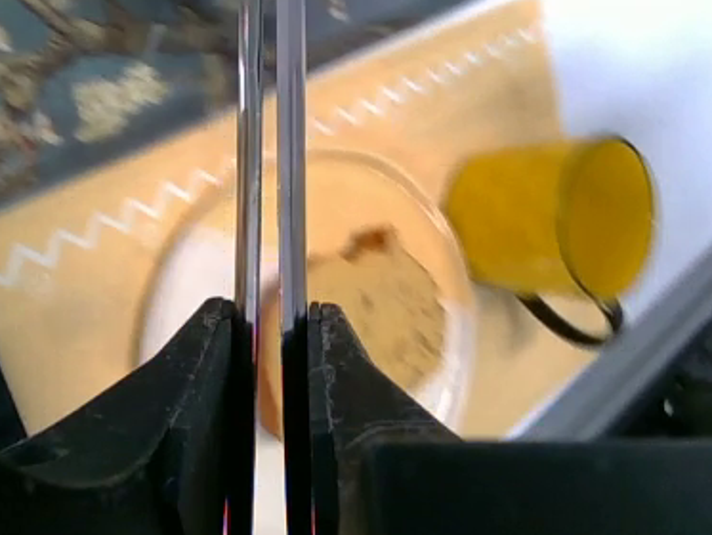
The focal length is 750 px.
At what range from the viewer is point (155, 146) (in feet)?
1.05

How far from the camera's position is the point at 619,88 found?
551 millimetres

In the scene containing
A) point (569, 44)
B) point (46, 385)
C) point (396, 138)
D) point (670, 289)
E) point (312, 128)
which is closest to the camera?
point (46, 385)

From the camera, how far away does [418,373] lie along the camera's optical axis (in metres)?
0.40

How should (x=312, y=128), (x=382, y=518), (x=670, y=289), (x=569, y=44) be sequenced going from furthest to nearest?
1. (x=670, y=289)
2. (x=569, y=44)
3. (x=312, y=128)
4. (x=382, y=518)

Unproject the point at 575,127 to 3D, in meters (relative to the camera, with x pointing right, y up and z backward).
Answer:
(0.149, 0.096, -0.518)

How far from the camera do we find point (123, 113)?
30.8cm

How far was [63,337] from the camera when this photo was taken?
303 mm

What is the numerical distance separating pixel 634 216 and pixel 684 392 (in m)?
0.24

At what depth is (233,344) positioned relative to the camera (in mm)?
123

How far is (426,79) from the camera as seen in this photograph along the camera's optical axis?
420 millimetres

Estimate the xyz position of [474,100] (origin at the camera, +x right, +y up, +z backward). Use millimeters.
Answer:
(70, 100, -448)

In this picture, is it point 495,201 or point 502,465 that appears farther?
point 495,201

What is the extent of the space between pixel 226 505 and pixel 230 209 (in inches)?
9.43

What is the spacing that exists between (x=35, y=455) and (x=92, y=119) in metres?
0.25

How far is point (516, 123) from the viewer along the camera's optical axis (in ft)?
1.56

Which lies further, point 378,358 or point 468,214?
point 468,214

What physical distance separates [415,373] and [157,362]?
296 millimetres

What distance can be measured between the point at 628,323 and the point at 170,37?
420mm

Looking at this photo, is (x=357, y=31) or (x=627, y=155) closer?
(x=357, y=31)

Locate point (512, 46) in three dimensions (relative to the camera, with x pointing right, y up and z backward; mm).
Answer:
(96, 137, -465)

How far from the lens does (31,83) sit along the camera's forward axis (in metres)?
0.28

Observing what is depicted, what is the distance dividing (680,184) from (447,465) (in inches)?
25.42
